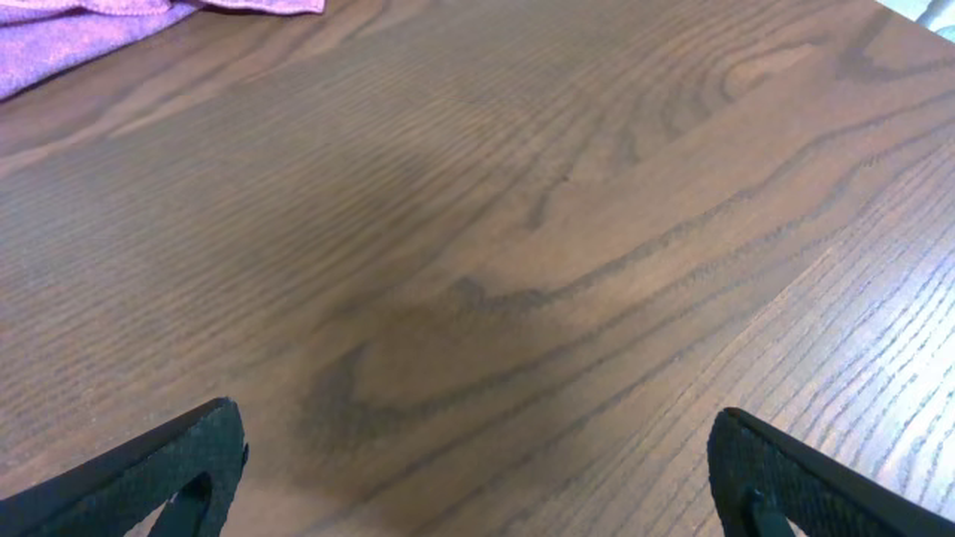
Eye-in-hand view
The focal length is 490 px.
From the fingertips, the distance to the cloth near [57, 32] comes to 33.7 centimetres.
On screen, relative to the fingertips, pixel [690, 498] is lower.
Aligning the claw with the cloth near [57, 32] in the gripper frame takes 23.6 centimetres to the left and 7.9 centimetres up.
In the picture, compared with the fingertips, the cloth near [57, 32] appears higher.
